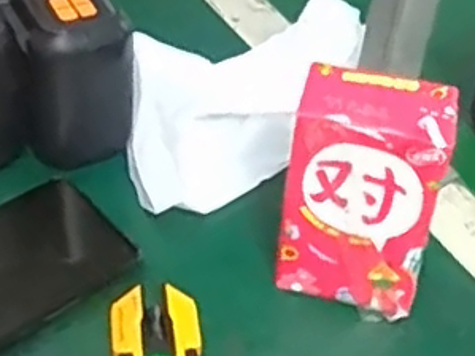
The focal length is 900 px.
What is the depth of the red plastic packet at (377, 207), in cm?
40.5
